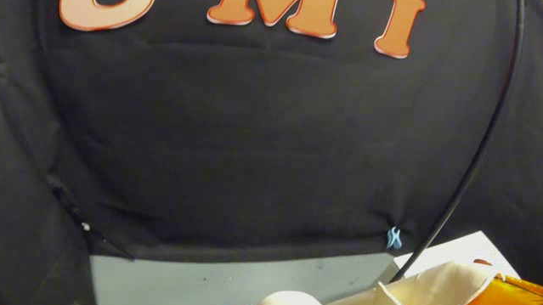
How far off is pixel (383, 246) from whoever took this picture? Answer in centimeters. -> 127.8
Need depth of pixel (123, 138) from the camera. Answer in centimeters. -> 73.4
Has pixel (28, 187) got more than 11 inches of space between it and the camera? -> Yes
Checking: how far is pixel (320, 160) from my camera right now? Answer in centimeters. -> 87.9
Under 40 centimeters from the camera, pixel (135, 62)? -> No
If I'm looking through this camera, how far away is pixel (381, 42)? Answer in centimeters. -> 68.1
